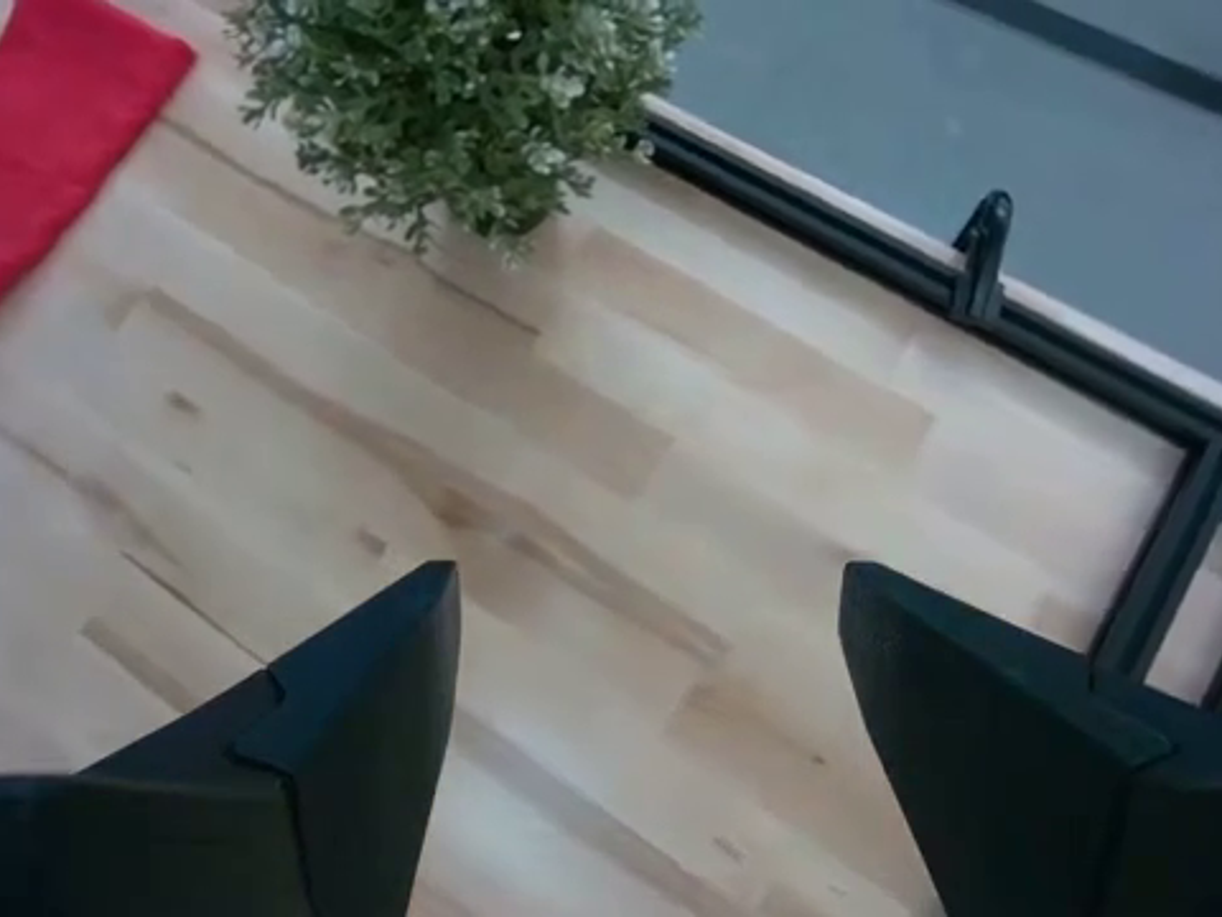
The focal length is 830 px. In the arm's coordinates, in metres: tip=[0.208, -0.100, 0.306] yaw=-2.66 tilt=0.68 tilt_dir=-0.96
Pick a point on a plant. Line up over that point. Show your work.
Plant: pixel (449, 100)
Where the gripper would land: (679, 692)
Offset right in the picture: about -0.085 m
Offset up in the picture: about 0.223 m
Picture right, in the arm's axes = (cos(yaw), sin(yaw)) = (cos(-2.66), sin(-2.66)) = (-0.886, -0.463)
Picture up, in the arm's axes = (-sin(yaw), cos(yaw)) = (0.463, -0.886)
Move = offset right * picture right + offset up * picture up = -0.085 * (-0.886, -0.463) + 0.223 * (0.463, -0.886) = (0.179, -0.158) m
Goal = tip + move = (0.208, -0.100) + (0.179, -0.158) = (0.387, -0.258) m
Length of the move = sqrt(0.179^2 + (-0.158)^2) = 0.239 m
Lined up before moving (within 0.02 m)? 0.239 >= 0.02, so no
